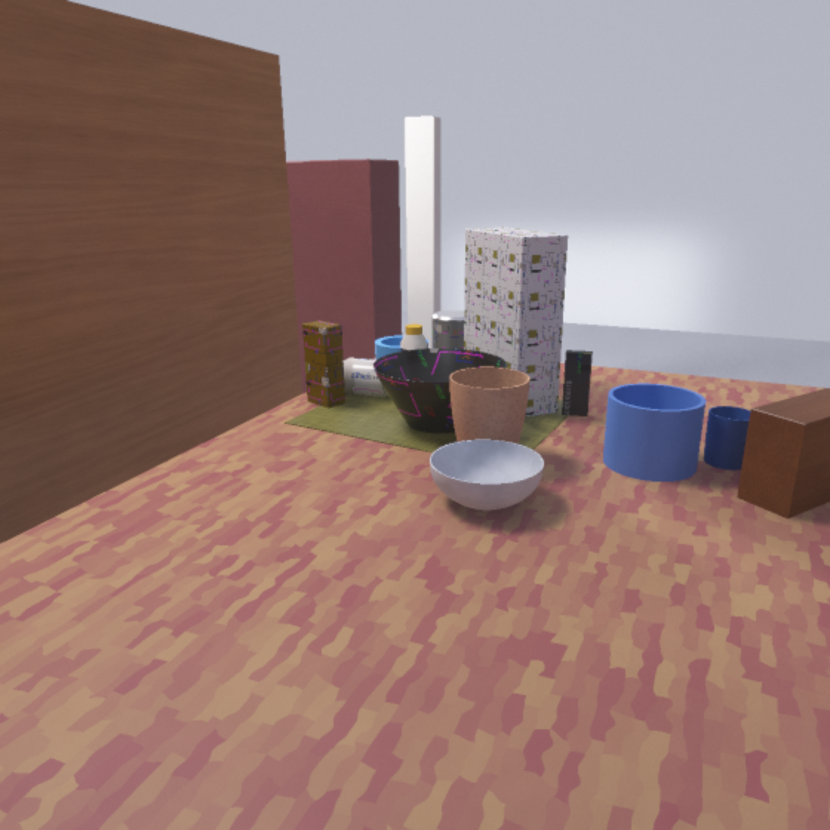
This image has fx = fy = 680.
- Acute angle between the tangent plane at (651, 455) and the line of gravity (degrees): 0°
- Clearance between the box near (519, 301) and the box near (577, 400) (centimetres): 0.7 cm
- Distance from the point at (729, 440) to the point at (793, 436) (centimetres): 12.6 cm
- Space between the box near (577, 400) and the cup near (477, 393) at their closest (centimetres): 15.5 cm
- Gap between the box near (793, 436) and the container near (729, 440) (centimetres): 4.3 cm
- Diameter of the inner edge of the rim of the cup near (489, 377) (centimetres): 9.0 cm
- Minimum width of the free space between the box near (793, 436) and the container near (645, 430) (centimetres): 6.2 cm
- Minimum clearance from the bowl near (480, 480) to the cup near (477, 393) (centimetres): 1.1 cm
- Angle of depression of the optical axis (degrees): 19°
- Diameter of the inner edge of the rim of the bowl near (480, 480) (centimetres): 11.7 cm
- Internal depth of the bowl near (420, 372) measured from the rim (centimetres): 8.2 cm
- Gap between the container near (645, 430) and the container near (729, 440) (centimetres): 1.3 cm
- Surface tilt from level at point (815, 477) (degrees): 90°
